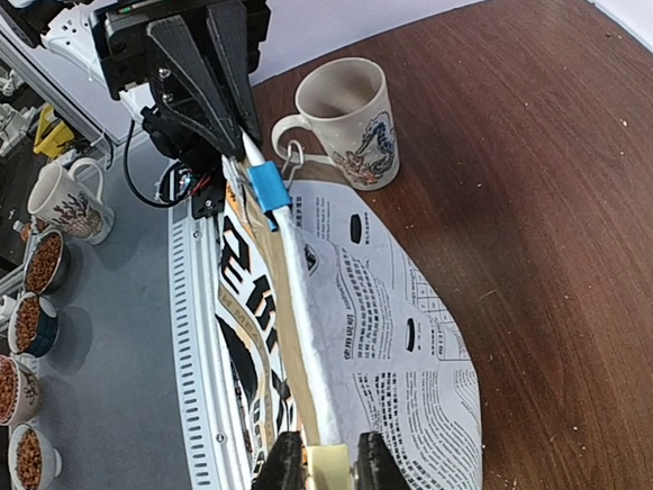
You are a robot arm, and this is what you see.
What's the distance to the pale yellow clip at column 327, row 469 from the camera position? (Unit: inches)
3.5 in
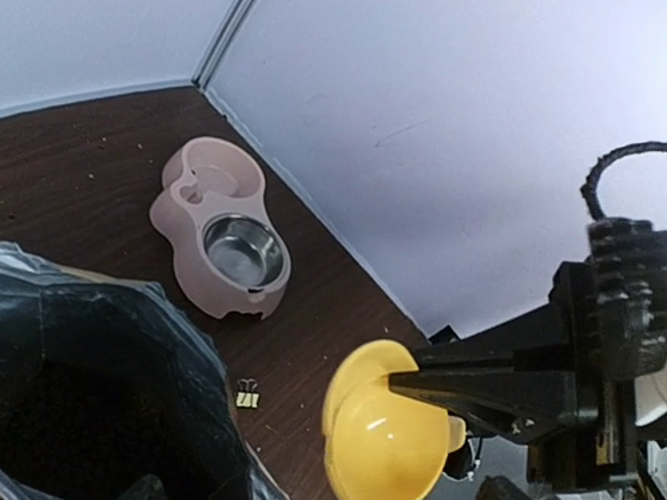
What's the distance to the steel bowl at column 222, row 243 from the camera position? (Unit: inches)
23.5 in
